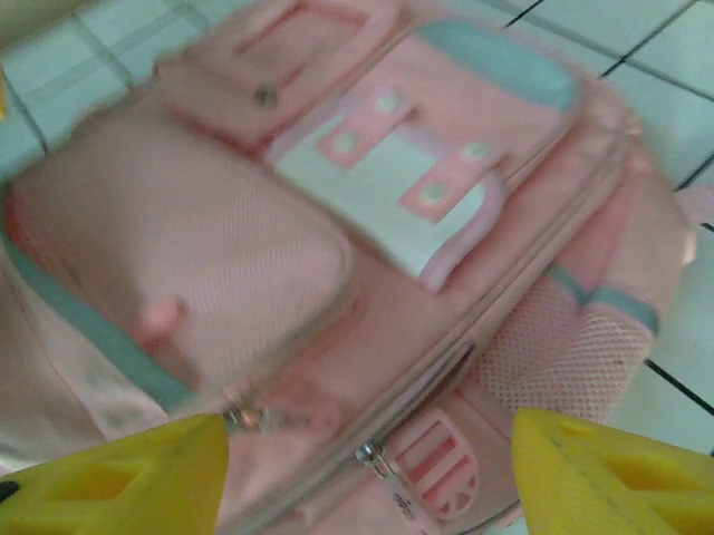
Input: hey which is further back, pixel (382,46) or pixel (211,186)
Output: Pixel (382,46)
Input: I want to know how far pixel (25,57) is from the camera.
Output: 48.9cm
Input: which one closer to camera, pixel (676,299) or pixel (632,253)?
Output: Pixel (632,253)
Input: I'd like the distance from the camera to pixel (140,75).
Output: 44.0cm
